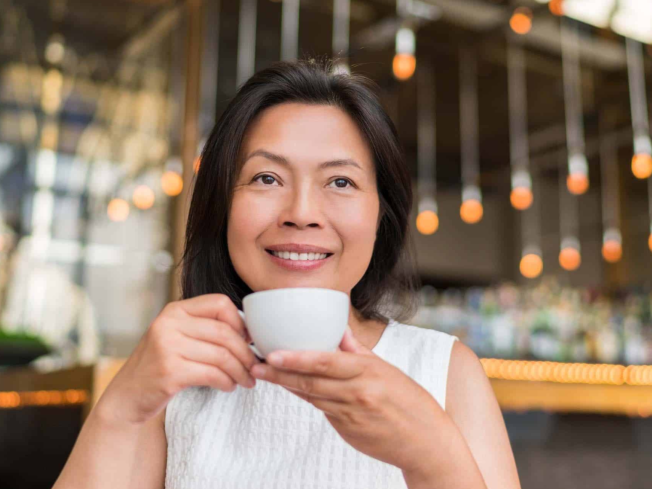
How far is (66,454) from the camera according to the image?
195cm

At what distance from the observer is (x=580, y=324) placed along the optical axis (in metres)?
6.00

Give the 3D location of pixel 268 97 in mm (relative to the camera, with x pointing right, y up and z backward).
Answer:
(-73, 186, -998)

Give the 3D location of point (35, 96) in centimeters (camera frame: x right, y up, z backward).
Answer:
(-181, 92, -493)

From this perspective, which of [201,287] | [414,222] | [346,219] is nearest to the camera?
[346,219]

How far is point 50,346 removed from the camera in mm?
3023

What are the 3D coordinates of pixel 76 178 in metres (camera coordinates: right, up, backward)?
(-1.58, 0.42, -5.01)

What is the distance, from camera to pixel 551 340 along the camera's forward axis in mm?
5530

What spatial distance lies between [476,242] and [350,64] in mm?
8092

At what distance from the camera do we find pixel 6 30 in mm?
4890

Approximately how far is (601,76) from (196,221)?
6.10 metres

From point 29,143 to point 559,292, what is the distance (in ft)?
14.5

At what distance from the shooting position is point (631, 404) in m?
2.35

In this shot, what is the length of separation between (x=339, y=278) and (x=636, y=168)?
3.76 m

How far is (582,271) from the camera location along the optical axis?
29.7 feet

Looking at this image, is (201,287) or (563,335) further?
(563,335)

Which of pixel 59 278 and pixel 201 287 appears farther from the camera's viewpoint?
pixel 59 278

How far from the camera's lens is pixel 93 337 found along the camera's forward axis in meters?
4.88

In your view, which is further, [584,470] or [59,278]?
[59,278]

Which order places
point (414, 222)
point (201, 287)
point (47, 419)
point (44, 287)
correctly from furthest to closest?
point (414, 222)
point (44, 287)
point (47, 419)
point (201, 287)

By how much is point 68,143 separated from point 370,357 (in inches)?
186

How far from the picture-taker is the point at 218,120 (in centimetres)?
102

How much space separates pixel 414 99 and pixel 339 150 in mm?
6021
